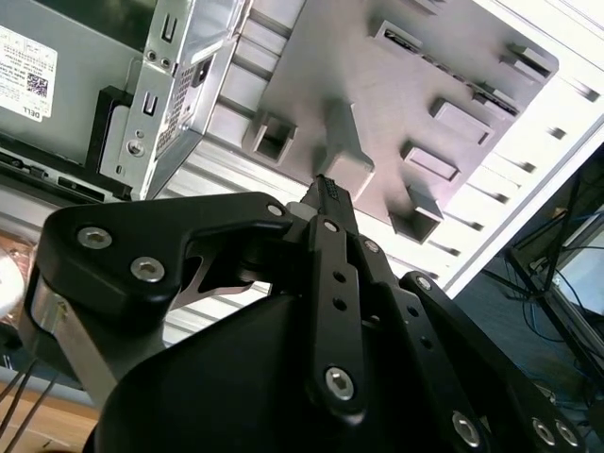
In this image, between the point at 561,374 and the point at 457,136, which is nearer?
the point at 457,136

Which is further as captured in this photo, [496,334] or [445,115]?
[496,334]

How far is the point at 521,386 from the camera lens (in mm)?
90

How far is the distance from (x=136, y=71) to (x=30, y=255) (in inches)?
14.49

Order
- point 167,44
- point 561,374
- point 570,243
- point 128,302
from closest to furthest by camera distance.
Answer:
1. point 128,302
2. point 167,44
3. point 570,243
4. point 561,374

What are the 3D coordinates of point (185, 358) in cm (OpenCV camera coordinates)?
(-2.0, 2.3, 6.5)

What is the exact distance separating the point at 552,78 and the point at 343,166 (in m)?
0.244

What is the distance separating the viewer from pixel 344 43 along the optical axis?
318mm

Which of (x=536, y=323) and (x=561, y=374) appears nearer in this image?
(x=536, y=323)

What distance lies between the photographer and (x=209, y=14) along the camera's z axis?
19.1 cm

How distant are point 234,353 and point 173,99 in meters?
0.160

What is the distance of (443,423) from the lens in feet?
0.218

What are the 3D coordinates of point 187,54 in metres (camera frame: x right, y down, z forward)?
(-0.056, -0.083, 0.182)

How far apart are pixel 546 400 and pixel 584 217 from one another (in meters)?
1.269

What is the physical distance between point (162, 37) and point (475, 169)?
31.3 cm

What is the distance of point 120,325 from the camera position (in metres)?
0.073

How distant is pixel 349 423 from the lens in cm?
6.2

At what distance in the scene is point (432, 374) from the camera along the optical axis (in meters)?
0.078

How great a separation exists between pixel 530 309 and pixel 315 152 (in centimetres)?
157.2

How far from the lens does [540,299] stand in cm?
108.5

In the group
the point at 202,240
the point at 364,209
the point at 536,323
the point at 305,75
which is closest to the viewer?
the point at 202,240

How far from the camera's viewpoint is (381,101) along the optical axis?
0.340 m

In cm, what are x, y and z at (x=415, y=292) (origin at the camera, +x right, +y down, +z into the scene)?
(3.6, 2.2, 11.8)
